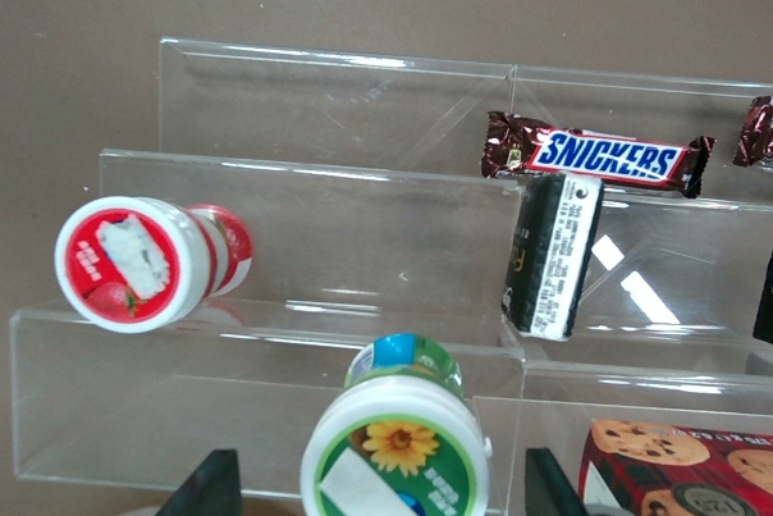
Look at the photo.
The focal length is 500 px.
Operator: From the camera's view, can you rule out the red-lidded bottle at <141, 261> being to the left of the gum?
Robot: no
Operator: Starting at the red-lidded bottle at <141, 261> in the picture, which horizontal direction leads toward the gum, left or right?
Robot: right
Operator: If the picture loses rows of pixels from its bottom, does the red-lidded bottle at <141, 261> outlast the gum?
Robot: yes
Operator: If a gradient fades the image to black at its top edge, which of the gum or the red-lidded bottle at <141, 261> would be dimmed more?
Robot: the red-lidded bottle
